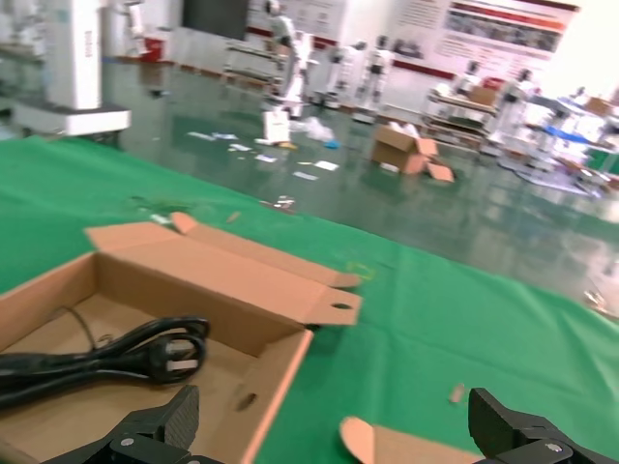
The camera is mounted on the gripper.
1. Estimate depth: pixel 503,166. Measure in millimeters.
About 5225 millimeters
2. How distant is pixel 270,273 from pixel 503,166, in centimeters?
About 553.6 centimeters
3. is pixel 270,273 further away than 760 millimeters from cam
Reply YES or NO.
NO
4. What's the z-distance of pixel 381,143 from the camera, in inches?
About 164.9 inches
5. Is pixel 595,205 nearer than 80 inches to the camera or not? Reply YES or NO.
NO
